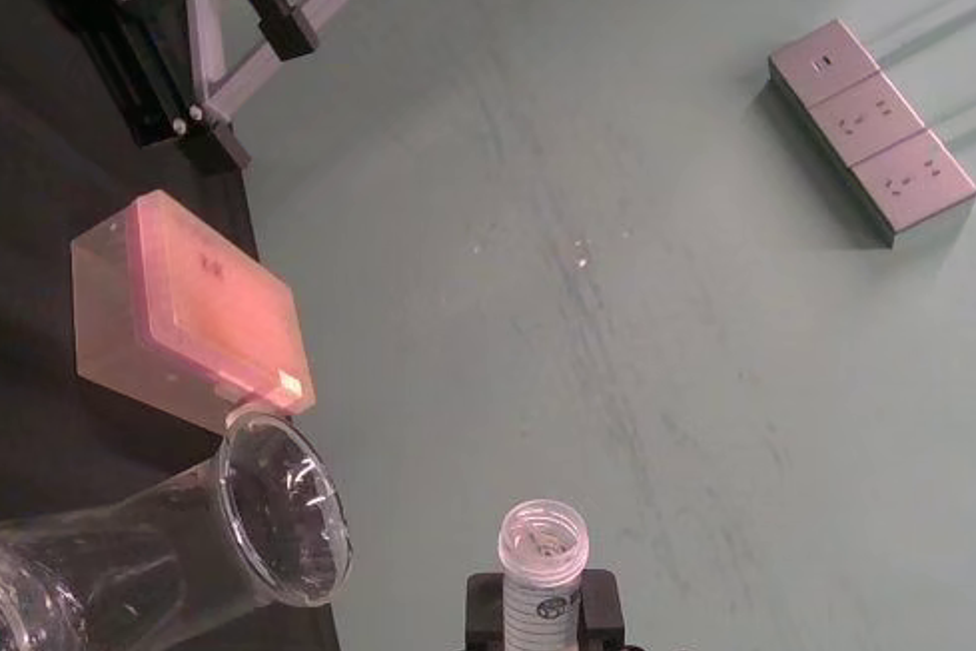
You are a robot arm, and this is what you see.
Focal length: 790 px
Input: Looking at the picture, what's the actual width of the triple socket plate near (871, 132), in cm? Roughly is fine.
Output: Approx. 9 cm.
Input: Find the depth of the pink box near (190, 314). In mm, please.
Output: Approx. 353 mm.
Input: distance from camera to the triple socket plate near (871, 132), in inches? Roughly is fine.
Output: Approx. 31 in.
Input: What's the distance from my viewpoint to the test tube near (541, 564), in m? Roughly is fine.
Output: Approx. 0.15 m.
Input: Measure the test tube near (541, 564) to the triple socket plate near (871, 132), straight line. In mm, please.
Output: Approx. 783 mm.
